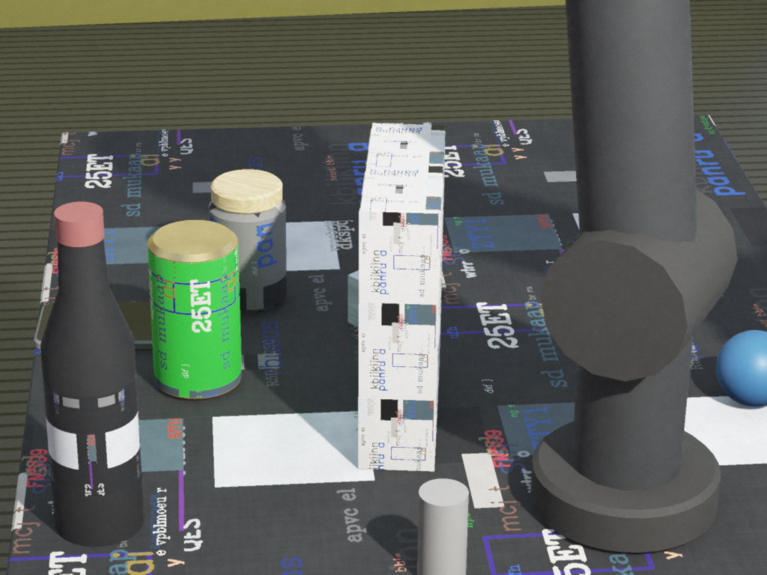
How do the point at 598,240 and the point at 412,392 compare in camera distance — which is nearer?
the point at 598,240

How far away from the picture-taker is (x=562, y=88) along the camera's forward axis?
13.707ft

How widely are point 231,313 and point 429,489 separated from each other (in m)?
0.267

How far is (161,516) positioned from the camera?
53.09 inches

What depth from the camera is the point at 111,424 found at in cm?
127.8

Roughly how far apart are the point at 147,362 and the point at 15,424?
147.9 centimetres

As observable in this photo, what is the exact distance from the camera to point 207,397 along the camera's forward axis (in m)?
1.481

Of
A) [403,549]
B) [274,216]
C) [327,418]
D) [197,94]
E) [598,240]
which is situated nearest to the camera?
[598,240]

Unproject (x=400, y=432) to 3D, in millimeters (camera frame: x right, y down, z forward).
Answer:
(12, 101, 1387)

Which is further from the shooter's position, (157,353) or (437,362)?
(157,353)

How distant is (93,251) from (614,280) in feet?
1.065

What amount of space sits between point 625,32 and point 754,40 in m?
3.363

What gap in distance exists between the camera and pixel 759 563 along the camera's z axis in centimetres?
130.7

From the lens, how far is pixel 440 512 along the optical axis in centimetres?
125.2

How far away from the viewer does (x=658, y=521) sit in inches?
51.19

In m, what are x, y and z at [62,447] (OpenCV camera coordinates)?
(-0.208, 0.103, 1.287)

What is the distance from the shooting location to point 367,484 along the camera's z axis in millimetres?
1386
